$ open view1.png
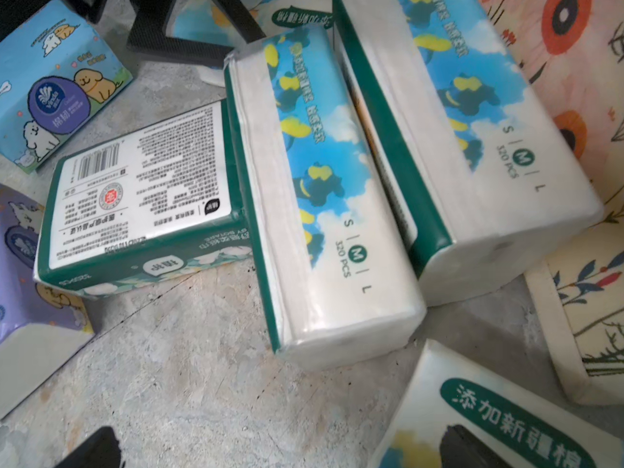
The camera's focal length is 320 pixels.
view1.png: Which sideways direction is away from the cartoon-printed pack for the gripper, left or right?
Right
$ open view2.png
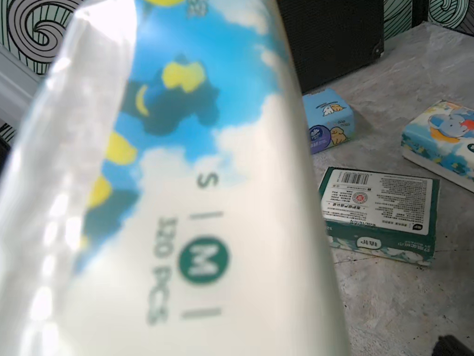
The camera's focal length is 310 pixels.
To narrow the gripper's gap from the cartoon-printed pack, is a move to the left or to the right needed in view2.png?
Right
